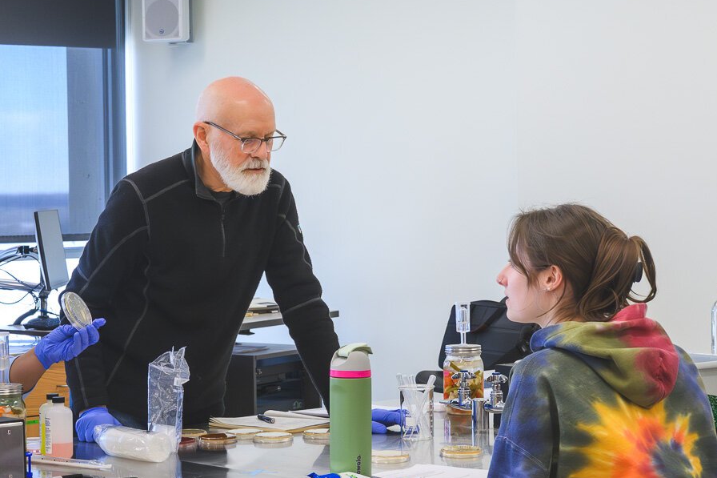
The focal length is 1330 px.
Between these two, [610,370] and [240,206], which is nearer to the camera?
[610,370]

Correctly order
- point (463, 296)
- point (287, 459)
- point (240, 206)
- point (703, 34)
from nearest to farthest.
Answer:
point (287, 459) → point (240, 206) → point (703, 34) → point (463, 296)

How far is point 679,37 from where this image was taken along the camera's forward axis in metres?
5.09

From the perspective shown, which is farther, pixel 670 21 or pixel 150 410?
pixel 670 21

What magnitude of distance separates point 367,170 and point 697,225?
183cm

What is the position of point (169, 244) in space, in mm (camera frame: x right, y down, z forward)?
(-430, 13, 3027)

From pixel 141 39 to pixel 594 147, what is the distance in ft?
10.4

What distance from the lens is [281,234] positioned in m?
3.27

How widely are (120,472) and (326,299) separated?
4.17 m

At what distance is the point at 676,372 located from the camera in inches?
79.0

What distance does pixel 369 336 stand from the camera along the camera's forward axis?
6428 mm

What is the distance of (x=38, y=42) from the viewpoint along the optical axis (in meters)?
7.19

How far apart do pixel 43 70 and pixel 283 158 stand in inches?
57.9

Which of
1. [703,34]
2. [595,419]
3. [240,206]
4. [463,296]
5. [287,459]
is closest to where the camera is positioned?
[595,419]

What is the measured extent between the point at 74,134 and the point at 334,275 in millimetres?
1820

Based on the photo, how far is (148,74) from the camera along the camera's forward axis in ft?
24.5

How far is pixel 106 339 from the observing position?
120 inches

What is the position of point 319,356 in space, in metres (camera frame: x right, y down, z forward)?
(-0.10, 0.29, 3.27)

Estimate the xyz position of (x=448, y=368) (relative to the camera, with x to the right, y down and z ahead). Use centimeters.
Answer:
(19, 28, 286)

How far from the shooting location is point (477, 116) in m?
5.90

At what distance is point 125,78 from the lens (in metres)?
7.56

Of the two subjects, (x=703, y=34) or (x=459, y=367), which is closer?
(x=459, y=367)

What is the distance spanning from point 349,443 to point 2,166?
509cm
